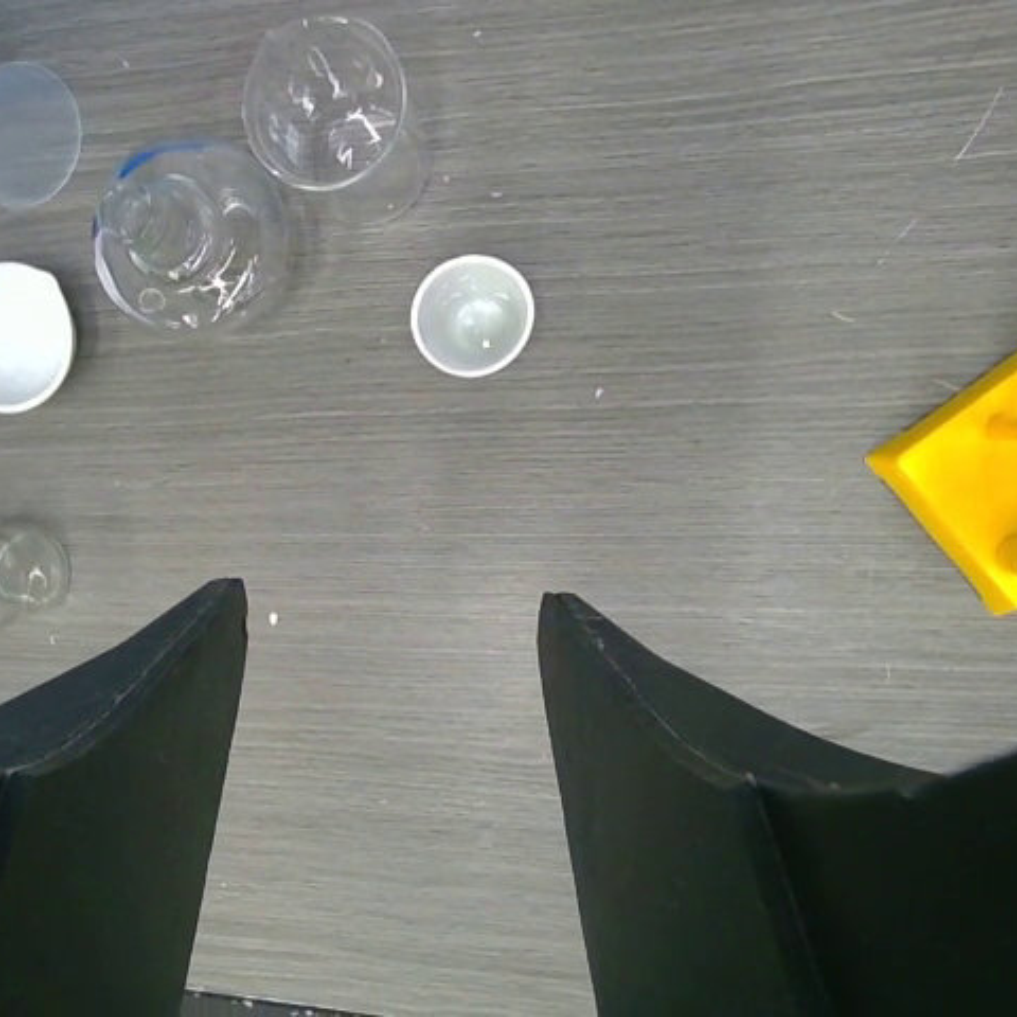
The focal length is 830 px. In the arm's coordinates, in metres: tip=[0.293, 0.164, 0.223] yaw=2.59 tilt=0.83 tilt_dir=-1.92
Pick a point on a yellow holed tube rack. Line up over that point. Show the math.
Yellow holed tube rack: at (982, 471)
Where the gripper would land: (502, 518)
Gap right in the image: about 0.176 m
Gap up in the image: about 0.023 m
Image right, in the arm's axes = (cos(yaw), sin(yaw)) = (cos(2.59), sin(2.59)) = (-0.852, 0.524)
Image up, in the arm's axes = (-sin(yaw), cos(yaw)) = (-0.524, -0.852)
Move = gap right * image right + gap up * image up = 0.176 * (-0.852, 0.524) + 0.023 * (-0.524, -0.852) = (-0.162, 0.073) m
Target = tip + move = (0.293, 0.164) + (-0.162, 0.073) = (0.131, 0.237) m
Length of the move = sqrt((-0.162)^2 + 0.073^2) = 0.178 m
Lined up to begin with (within 0.02 m)? 0.178 >= 0.02, so no
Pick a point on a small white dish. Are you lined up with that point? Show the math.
Small white dish: at (7, 329)
Where the gripper would land: (502, 518)
Gap right in the image: about -0.219 m
Gap up in the image: about 0.081 m
Image right, in the arm's axes = (cos(yaw), sin(yaw)) = (cos(2.59), sin(2.59)) = (-0.852, 0.524)
Image up, in the arm's axes = (-sin(yaw), cos(yaw)) = (-0.524, -0.852)
Move = gap right * image right + gap up * image up = -0.219 * (-0.852, 0.524) + 0.081 * (-0.524, -0.852) = (0.144, -0.184) m
Target = tip + move = (0.293, 0.164) + (0.144, -0.184) = (0.437, -0.020) m
Length of the move = sqrt(0.144^2 + (-0.184)^2) = 0.234 m
Lined up (within 0.02 m)? 0.234 >= 0.02, so no
